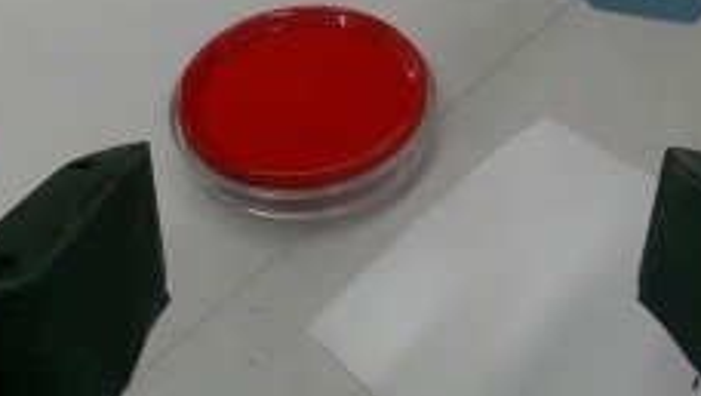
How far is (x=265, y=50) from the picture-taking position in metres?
0.218

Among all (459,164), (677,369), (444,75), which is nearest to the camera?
(677,369)

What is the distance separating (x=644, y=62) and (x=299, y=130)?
11.9 centimetres

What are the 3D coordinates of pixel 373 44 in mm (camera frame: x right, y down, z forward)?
(7, -49, 217)

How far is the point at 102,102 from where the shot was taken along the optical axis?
8.86 inches

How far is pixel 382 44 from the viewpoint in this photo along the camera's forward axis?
0.707 ft

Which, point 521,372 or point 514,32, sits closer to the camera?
point 521,372

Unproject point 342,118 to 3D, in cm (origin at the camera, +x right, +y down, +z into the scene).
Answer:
(-0.2, -2.3, 19.8)

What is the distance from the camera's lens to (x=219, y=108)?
202 millimetres

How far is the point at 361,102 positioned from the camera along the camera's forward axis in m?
0.201

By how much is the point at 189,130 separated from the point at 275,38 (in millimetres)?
48

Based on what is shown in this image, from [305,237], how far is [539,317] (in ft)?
0.217

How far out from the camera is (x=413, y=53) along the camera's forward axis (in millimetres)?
209

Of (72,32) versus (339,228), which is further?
(72,32)

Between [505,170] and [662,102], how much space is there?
5.9 centimetres

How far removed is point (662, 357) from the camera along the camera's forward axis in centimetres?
15.8

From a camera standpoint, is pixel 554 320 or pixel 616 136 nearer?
pixel 554 320

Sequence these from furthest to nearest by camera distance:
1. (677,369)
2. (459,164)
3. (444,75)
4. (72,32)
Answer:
(72,32) → (444,75) → (459,164) → (677,369)

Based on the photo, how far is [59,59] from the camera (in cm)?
24.1

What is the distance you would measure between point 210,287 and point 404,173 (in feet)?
0.210

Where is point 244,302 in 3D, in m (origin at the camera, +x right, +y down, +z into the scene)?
(-0.028, 0.028, 0.175)

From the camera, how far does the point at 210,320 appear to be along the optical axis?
17.2 centimetres

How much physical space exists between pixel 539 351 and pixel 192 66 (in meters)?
0.131
